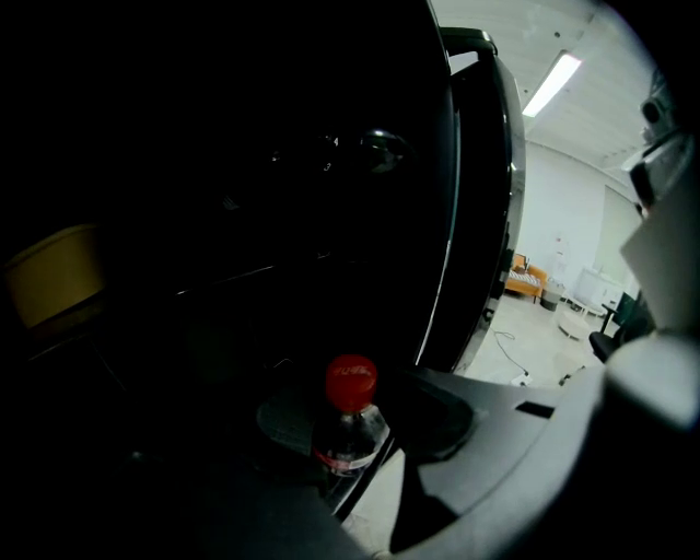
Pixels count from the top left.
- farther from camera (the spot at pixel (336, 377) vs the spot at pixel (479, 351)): the spot at pixel (479, 351)
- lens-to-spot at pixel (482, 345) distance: 1.200 m
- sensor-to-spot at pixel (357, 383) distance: 0.081 m
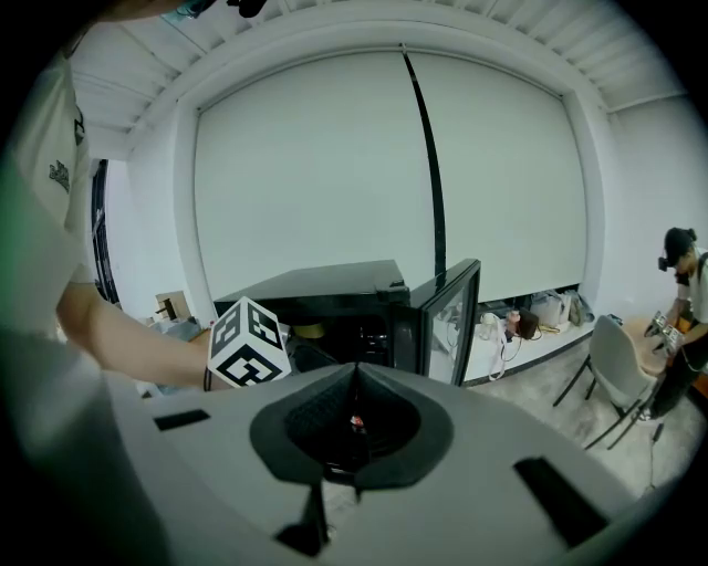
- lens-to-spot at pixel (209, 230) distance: 1.023 m
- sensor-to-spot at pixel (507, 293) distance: 1.006 m
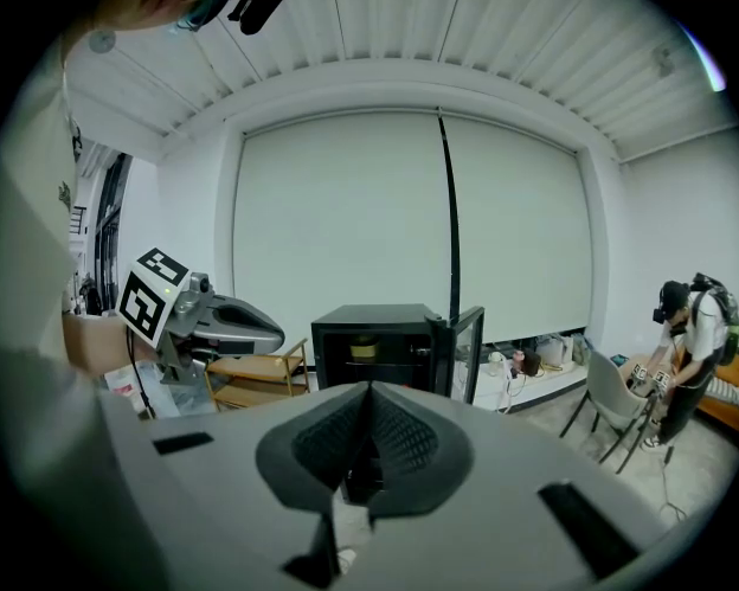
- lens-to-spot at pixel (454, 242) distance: 1.233 m
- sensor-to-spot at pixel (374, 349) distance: 0.676 m
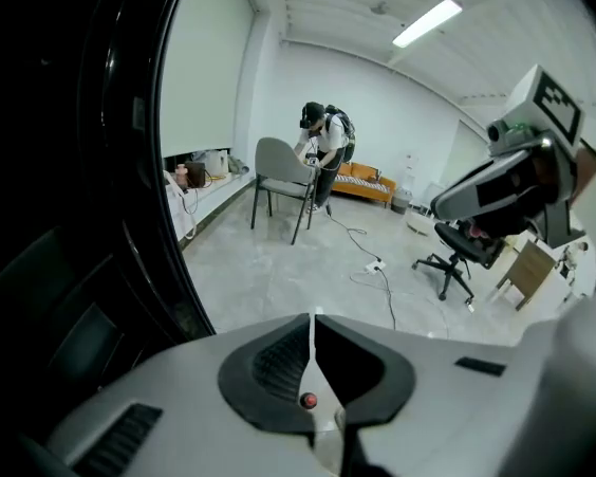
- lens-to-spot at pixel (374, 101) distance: 2.294 m
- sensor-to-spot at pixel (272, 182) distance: 1.374 m
